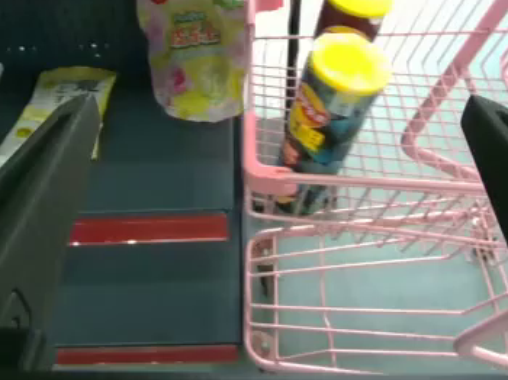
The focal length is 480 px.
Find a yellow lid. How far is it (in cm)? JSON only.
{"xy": [349, 61], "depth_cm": 37.9}
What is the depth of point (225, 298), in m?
0.956
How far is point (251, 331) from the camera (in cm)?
93.2
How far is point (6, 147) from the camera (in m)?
0.696
